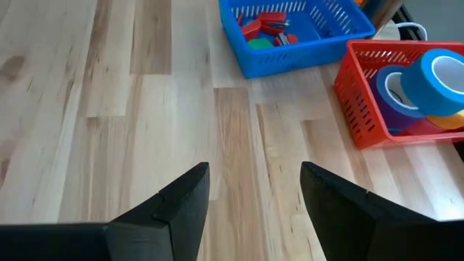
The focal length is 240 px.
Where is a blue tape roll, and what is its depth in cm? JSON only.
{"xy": [432, 78], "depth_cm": 20.4}
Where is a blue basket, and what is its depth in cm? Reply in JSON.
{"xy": [329, 22], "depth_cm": 29.9}
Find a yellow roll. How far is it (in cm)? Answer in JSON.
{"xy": [450, 122], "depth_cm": 23.3}
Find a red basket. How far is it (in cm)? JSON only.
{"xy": [371, 54], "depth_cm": 25.7}
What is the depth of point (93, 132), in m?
0.22
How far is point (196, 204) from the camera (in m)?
0.08
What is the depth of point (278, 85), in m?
0.27
